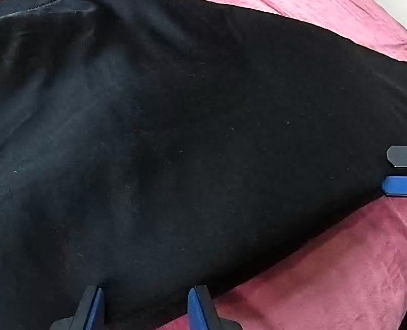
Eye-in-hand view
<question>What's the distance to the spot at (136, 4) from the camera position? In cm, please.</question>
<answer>The camera is separated from the spot at (136, 4) by 20.9cm.</answer>
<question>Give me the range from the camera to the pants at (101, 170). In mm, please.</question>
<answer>In this image, the depth of the pants at (101, 170) is roughly 136mm.</answer>
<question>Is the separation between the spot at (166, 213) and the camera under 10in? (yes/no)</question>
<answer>Yes.</answer>
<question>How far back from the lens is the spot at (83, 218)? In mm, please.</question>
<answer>The z-distance from the camera to the spot at (83, 218) is 125mm.</answer>
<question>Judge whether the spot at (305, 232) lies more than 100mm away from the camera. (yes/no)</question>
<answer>Yes.</answer>
